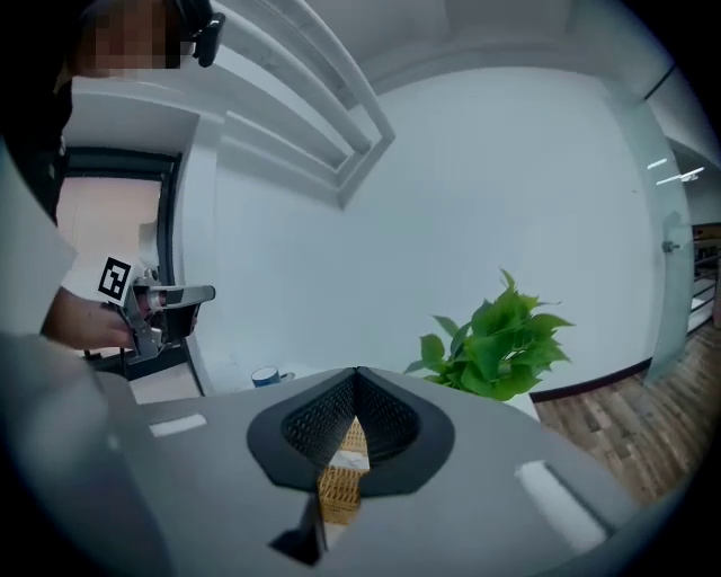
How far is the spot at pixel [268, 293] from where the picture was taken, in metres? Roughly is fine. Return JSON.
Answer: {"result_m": 0.68}
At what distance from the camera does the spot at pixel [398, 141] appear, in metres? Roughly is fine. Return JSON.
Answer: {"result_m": 0.97}
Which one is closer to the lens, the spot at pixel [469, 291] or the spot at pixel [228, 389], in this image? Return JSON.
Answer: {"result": "spot at pixel [228, 389]"}
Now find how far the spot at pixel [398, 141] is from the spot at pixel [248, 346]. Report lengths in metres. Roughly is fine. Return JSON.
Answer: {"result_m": 1.49}
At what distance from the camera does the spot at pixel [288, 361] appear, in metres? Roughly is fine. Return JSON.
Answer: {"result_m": 0.72}
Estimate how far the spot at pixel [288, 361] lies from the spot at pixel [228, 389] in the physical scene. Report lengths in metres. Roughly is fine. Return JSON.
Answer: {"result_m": 0.31}
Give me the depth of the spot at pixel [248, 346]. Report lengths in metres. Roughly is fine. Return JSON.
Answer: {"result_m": 0.56}
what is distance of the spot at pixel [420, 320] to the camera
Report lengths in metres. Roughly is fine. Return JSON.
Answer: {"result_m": 1.08}
